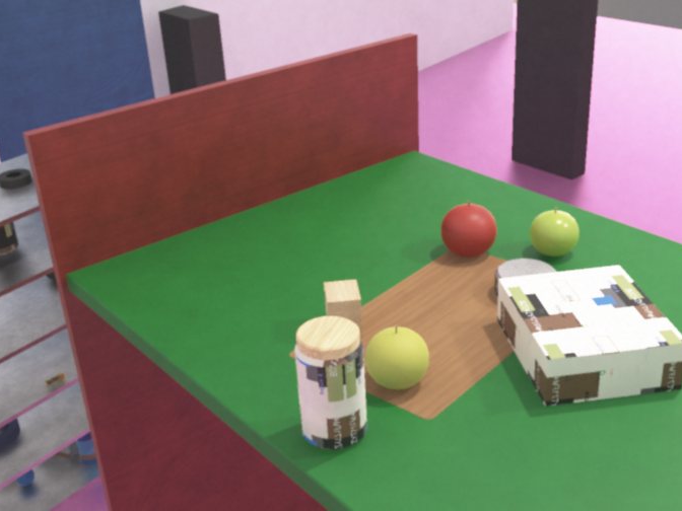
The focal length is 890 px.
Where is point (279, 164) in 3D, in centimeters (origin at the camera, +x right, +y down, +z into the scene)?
(-10.9, -16.1, 157.8)

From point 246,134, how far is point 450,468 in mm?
769

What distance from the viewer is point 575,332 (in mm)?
1038

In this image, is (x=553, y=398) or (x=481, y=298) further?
(x=481, y=298)

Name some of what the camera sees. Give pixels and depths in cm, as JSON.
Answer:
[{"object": "jar", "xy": [331, 382], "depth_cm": 92.7}, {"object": "box", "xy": [590, 336], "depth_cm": 102.9}, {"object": "block", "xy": [344, 301], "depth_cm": 114.5}]

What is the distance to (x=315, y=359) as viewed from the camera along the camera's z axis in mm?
923

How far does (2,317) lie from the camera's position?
1.969 m

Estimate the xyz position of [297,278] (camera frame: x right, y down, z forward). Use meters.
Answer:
(-0.064, 0.034, 1.330)

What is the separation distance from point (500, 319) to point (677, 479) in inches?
13.00

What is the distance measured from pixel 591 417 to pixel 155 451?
886 millimetres

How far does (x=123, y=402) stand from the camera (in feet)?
5.023

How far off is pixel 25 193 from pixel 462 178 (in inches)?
35.93

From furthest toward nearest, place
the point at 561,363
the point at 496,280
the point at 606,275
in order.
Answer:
the point at 496,280 → the point at 606,275 → the point at 561,363

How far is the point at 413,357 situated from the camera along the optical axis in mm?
1030

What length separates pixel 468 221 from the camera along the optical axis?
1.315m

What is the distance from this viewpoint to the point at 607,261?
1326 millimetres

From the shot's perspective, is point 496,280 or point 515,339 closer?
point 515,339

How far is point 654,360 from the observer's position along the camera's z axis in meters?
1.012
